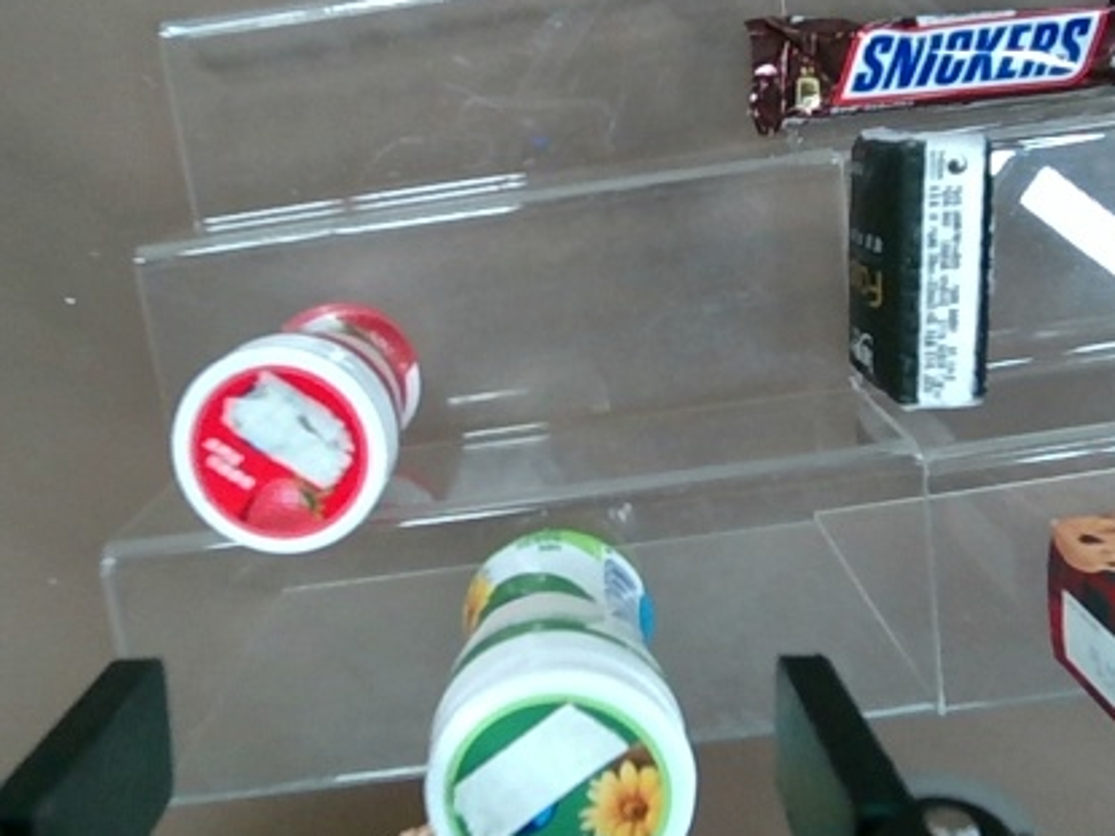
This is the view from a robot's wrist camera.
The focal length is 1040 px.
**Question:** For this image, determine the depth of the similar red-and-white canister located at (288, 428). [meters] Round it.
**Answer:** 0.26 meters

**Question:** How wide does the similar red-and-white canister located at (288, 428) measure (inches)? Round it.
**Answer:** 2 inches

